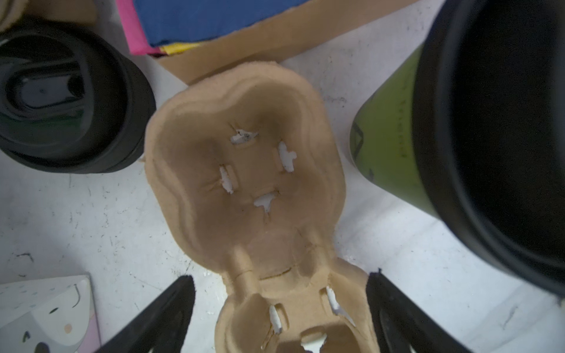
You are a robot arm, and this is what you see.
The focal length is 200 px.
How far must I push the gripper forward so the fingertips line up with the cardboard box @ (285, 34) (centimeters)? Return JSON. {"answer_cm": 7.6}
